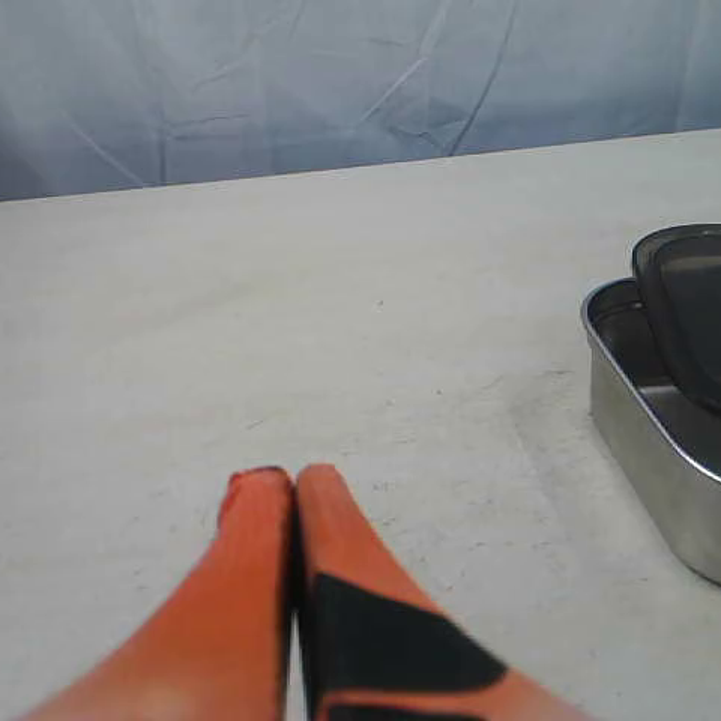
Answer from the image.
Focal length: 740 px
Where's the lunch box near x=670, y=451 relative to the claw, left or right? Tell me briefly. right
I'm aiming for the lid: left or right from here? Tell me briefly. Easy: right.
If the gripper moves 90mm in the direction it points, is it still short of the lunch box, or not? Yes.
For this image, determine the depth of the lid. No need to be exact. Tell me briefly. About 319mm.
